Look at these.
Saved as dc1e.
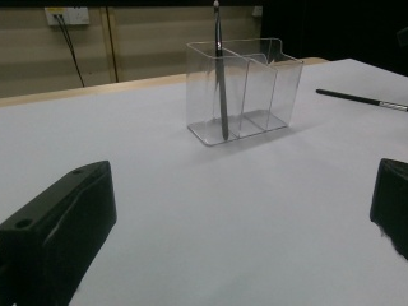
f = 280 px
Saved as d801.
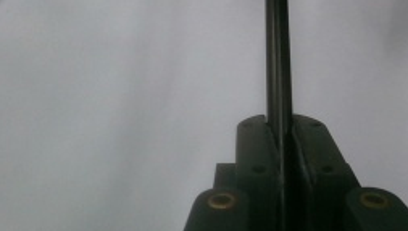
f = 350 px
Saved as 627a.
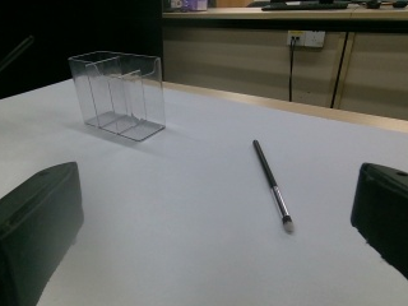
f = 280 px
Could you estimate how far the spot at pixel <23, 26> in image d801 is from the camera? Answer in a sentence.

By my estimate, the spot at pixel <23, 26> in image d801 is 7.6in from the camera.

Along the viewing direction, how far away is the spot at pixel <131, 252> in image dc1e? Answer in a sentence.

The camera depth at the spot at pixel <131, 252> in image dc1e is 7.8in.

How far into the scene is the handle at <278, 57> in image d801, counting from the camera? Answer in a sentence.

The handle at <278, 57> in image d801 lies at roughly 4.0in from the camera.

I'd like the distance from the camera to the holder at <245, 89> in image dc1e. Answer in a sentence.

The camera's distance to the holder at <245, 89> in image dc1e comes out to 11.3in.

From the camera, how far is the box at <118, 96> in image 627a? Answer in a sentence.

The box at <118, 96> in image 627a lies at roughly 13.8in from the camera.

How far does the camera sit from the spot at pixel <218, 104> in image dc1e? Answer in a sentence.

The distance between the lens and the spot at pixel <218, 104> in image dc1e is 11.3in.

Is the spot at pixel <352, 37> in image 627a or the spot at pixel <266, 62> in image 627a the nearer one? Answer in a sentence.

Depth-wise, of the spot at pixel <352, 37> in image 627a and the spot at pixel <266, 62> in image 627a, the nearer is the spot at pixel <352, 37> in image 627a.

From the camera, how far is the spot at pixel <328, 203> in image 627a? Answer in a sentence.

The z-distance from the camera to the spot at pixel <328, 203> in image 627a is 10.1in.

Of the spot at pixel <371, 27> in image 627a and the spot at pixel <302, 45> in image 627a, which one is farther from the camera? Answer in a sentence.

Comparing the spot at pixel <371, 27> in image 627a and the spot at pixel <302, 45> in image 627a, the more distant object is the spot at pixel <302, 45> in image 627a.

